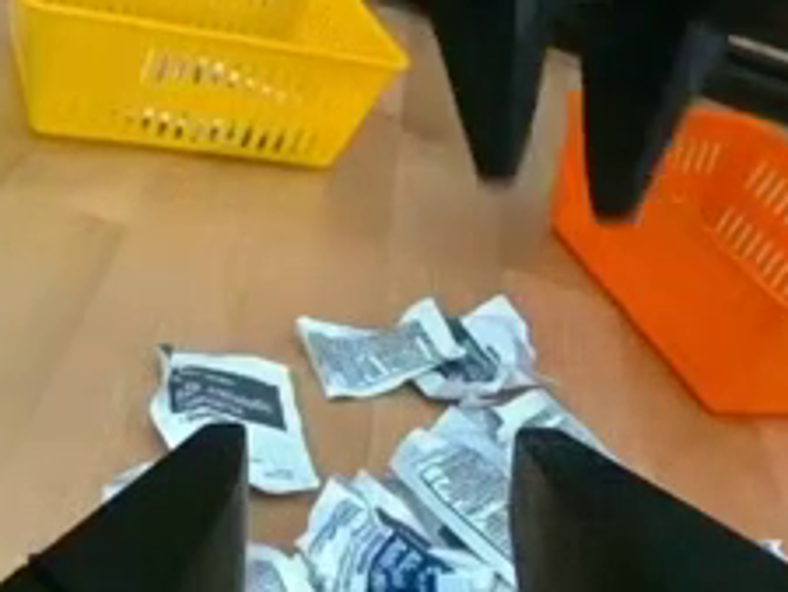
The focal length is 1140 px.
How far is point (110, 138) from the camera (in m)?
0.434
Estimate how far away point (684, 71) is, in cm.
30.1
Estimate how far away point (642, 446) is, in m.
0.372
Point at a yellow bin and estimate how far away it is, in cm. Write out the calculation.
Position in the image: (201, 43)
Endpoints: (13, 13), (388, 84)
Apparent size = √((388 - 13)² + (84 - 13)²) = 382 px
True size ≈ 14.3 cm
Distance = focal length × true size / apparent size = 1140 × 14.3 / 382 = 42.7 cm
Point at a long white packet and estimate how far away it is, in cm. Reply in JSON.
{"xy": [365, 359], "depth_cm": 35.9}
